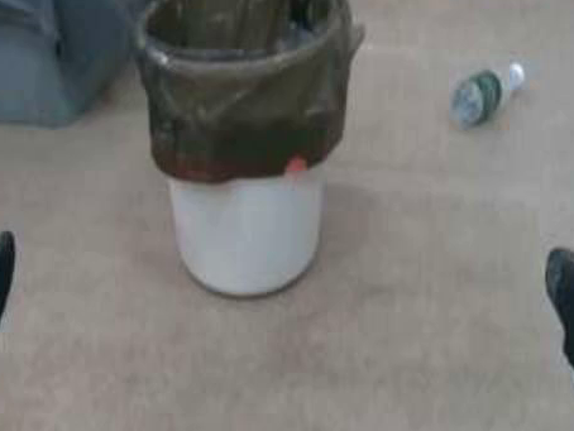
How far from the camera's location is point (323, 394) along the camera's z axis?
0.689 metres

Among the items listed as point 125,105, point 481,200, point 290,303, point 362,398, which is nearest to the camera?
point 362,398

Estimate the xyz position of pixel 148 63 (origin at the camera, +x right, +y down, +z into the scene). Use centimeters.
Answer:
(-15.4, -12.5, 68.7)

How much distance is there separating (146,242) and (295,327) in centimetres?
25.3

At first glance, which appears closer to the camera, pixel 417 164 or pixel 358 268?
pixel 358 268

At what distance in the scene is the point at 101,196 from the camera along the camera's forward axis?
38.06 inches

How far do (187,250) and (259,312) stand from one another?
0.114 meters

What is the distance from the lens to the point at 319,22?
78.8cm

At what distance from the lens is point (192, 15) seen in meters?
0.832

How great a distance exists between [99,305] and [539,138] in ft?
2.384

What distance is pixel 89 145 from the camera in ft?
3.534

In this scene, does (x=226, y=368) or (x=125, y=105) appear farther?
(x=125, y=105)

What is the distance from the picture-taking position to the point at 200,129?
68.4 centimetres

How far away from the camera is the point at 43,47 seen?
1058mm

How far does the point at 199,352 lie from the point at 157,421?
94 mm

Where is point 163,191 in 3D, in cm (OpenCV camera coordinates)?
(-19.5, -2.7, 97.3)

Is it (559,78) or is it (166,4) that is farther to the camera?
(559,78)

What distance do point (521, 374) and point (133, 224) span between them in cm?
53.5

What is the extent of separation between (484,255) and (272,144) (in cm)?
33.2

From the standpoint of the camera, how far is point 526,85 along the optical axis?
1.202 meters

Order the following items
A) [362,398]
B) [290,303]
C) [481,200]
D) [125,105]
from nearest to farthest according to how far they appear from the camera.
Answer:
[362,398] → [290,303] → [481,200] → [125,105]

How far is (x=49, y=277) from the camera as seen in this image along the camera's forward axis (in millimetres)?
828

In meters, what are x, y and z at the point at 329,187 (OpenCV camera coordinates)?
(0.062, -0.030, 0.976)
